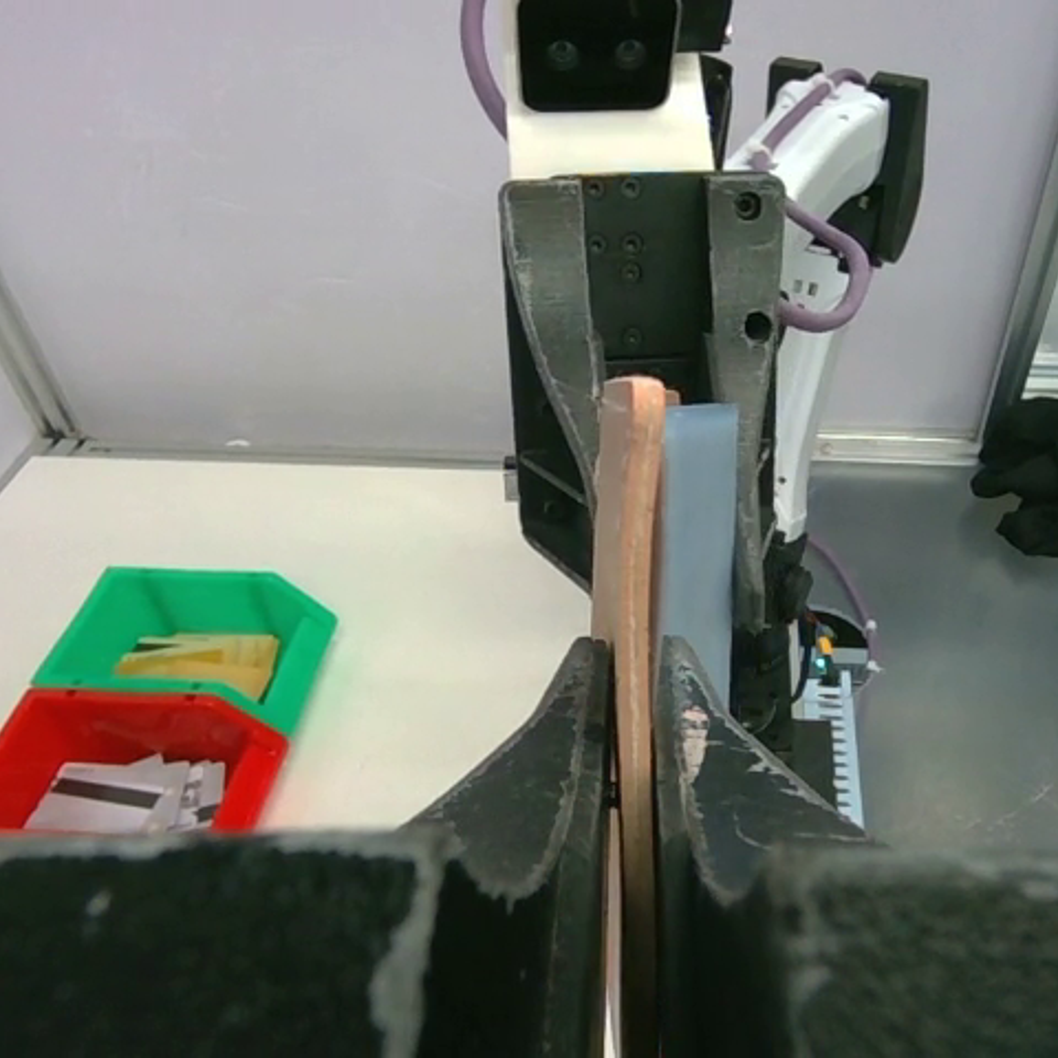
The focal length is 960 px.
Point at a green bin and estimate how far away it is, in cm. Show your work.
Location: (146, 600)
Edge pixels: (77, 615), (320, 662)
Span in the image = √((320 - 77)² + (662 - 615)²) = 248 px
Actual span ≈ 18.5 cm
Depth = focal length · actual span / span in the image = 960 · 18.5 / 248 = 71.6 cm
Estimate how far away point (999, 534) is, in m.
0.881
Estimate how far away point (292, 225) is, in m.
0.888
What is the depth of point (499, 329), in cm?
94.6
